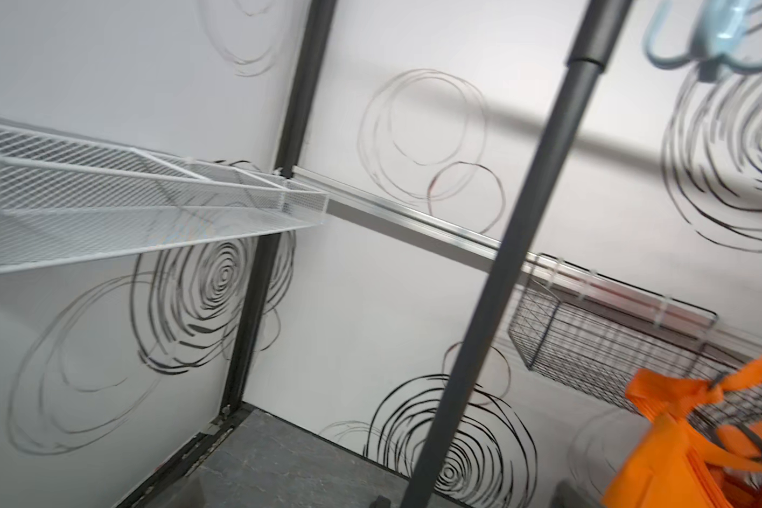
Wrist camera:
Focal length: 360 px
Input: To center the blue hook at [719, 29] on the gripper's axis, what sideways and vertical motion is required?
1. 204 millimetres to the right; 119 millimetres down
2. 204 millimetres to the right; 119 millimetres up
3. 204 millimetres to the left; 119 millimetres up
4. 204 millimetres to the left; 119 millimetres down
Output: 2
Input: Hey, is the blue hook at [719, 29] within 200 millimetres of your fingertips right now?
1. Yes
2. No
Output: 2
